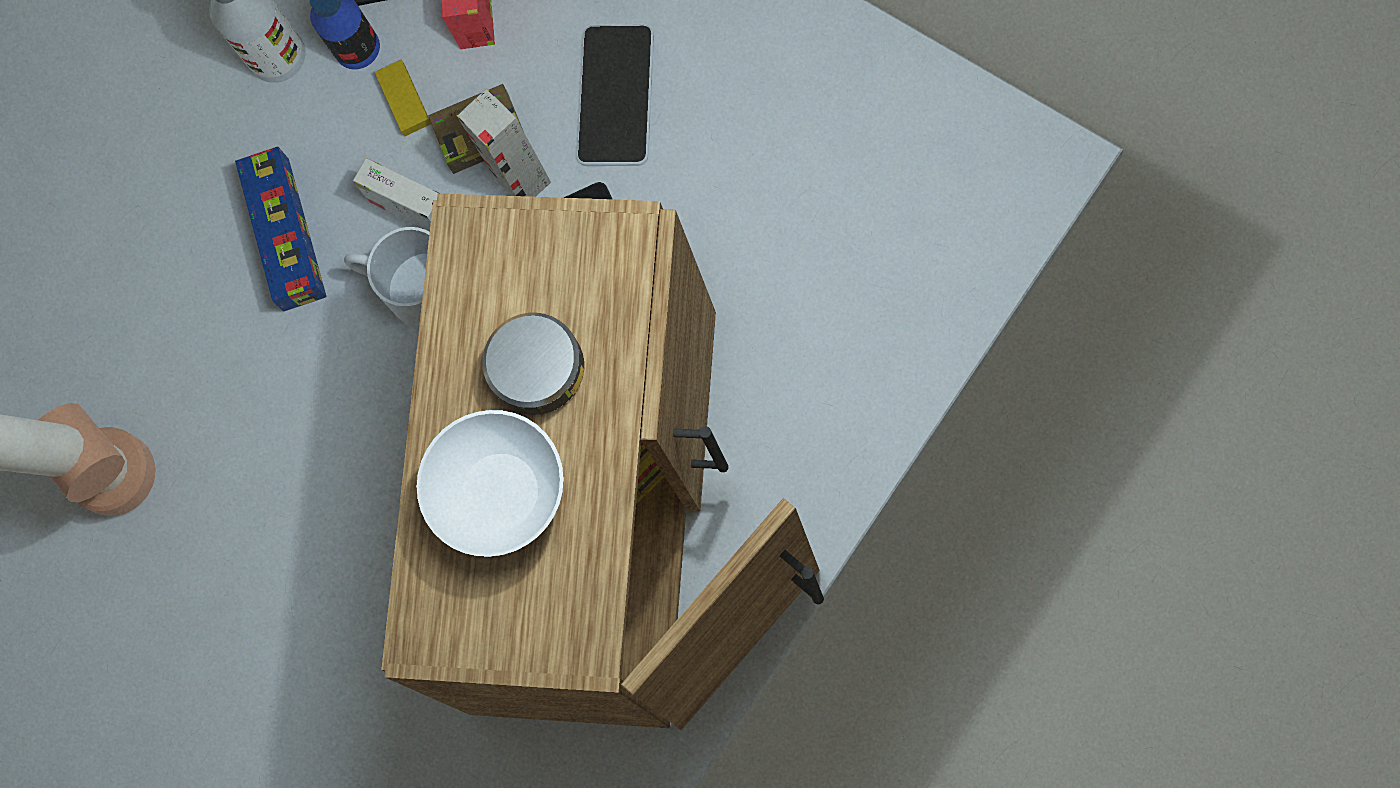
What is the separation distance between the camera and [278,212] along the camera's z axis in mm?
2271

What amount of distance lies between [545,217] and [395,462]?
0.42 metres

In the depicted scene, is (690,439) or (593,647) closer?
(593,647)

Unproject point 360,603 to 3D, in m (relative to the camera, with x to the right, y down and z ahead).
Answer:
(-0.347, 0.214, 2.200)

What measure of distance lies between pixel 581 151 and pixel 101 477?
596 millimetres

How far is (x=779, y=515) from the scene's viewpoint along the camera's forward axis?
1833mm

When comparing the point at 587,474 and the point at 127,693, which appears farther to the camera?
the point at 127,693

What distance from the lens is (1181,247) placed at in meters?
2.98

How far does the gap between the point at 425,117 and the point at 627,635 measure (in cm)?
60.1

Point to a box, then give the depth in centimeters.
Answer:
(503,146), 213.2 centimeters

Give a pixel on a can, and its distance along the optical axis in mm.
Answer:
(533, 363), 1854 mm

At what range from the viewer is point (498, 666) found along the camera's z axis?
6.003 feet

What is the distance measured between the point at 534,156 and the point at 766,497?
42.1 centimetres

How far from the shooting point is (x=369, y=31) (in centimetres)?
230.6

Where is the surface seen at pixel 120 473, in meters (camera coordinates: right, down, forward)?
(-0.595, 0.082, 2.214)

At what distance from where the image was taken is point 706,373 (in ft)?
7.14

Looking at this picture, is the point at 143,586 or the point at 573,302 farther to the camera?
the point at 143,586

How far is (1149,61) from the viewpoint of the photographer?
9.996 ft

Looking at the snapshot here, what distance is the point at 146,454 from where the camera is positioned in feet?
7.35
